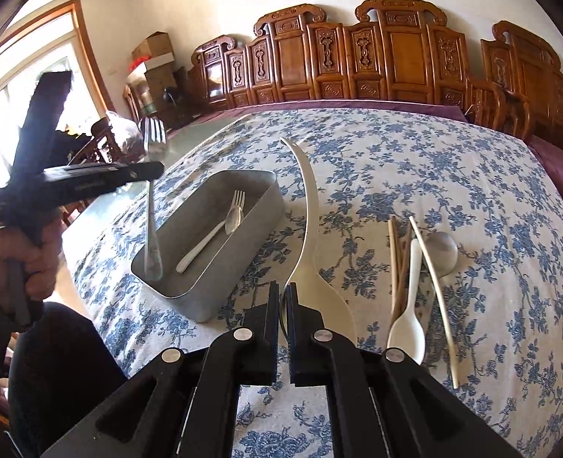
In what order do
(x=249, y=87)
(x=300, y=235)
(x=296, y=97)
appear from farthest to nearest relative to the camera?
(x=249, y=87) > (x=296, y=97) > (x=300, y=235)

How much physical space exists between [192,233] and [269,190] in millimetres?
138

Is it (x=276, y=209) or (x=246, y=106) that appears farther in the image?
(x=246, y=106)

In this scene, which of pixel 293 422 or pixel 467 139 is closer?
pixel 293 422

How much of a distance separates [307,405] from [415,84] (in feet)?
4.452

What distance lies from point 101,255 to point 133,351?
275mm

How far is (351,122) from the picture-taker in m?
0.526

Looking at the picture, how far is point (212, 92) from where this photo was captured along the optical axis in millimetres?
1612

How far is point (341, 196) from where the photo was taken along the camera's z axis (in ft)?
1.050

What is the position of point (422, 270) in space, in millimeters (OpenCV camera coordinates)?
(147, 43, 204)

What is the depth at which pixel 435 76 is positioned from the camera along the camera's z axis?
788 mm

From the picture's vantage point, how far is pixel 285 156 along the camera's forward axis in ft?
1.448

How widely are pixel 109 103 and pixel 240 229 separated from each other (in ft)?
7.759

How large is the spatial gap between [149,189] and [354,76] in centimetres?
129.1

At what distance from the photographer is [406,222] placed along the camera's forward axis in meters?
0.256

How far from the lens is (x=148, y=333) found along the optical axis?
8.72 inches

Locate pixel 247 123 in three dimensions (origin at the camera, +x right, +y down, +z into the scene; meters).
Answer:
(-0.110, -0.342, 0.687)

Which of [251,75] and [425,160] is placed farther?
[251,75]

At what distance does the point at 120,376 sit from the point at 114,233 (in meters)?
0.334

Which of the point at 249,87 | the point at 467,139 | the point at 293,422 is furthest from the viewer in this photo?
the point at 249,87

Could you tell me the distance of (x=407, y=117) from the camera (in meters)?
0.508

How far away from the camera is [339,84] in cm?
111.0

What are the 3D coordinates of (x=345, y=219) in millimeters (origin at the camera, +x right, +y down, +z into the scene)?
(81, -12, 284)
